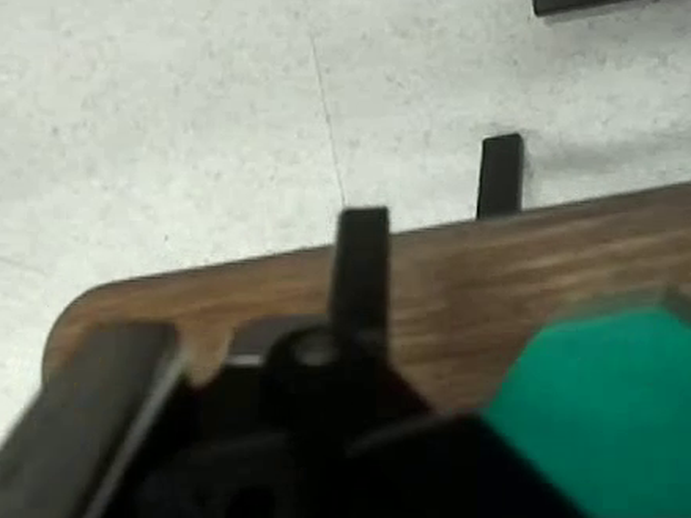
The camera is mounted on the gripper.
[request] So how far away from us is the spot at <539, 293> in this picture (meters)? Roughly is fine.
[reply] approximately 0.20m
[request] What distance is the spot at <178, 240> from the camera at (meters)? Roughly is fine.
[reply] approximately 0.98m
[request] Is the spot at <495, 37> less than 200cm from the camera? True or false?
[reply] true
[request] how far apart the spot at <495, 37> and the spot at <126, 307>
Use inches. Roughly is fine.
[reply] approximately 27in
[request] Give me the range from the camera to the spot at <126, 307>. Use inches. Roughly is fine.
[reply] approximately 9in
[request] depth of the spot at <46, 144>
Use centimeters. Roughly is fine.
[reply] approximately 102cm
